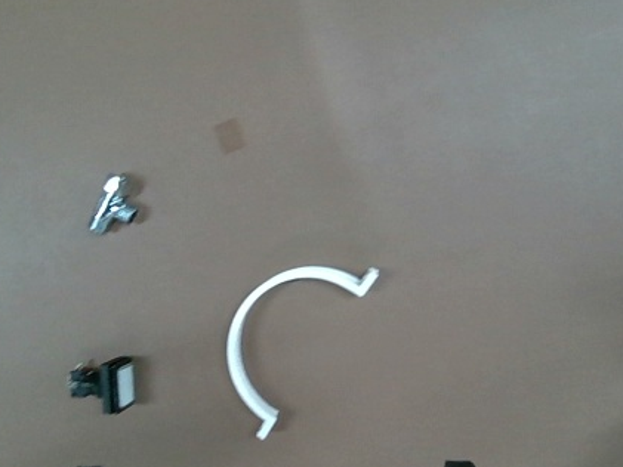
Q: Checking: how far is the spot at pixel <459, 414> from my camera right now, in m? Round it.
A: 0.56m
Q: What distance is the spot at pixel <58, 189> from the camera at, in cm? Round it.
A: 57cm
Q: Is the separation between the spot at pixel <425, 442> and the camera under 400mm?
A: No
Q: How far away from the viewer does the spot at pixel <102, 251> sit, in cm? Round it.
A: 57cm
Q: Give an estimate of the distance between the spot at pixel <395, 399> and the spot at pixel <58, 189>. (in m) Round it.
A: 0.40m
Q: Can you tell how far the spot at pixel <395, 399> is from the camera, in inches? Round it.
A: 22in
